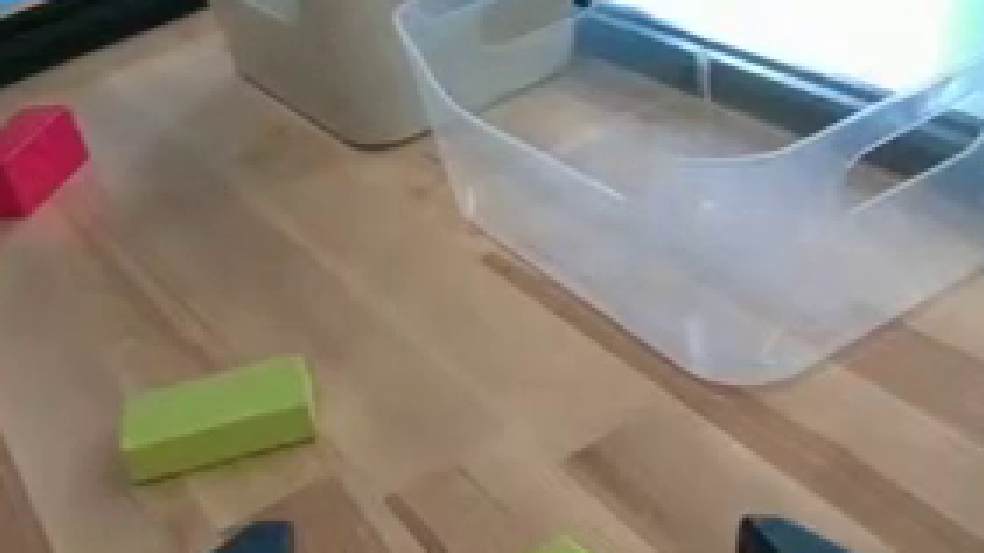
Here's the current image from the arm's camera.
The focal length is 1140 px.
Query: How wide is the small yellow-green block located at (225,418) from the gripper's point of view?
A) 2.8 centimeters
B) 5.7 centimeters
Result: A
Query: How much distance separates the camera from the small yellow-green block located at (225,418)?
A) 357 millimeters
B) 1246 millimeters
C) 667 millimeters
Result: A
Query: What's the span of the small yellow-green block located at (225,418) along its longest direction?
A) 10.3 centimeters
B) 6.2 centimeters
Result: B
